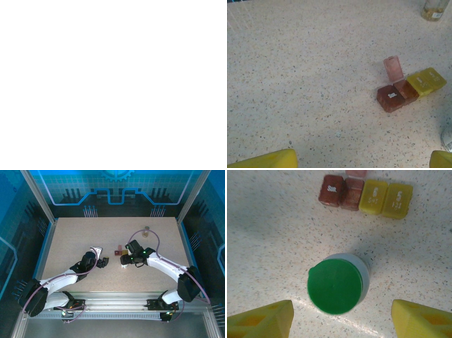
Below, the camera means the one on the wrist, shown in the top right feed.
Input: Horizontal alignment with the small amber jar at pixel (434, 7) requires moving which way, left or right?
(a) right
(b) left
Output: a
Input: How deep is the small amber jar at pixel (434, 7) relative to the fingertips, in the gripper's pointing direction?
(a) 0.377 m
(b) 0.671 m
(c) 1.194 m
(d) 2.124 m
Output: a
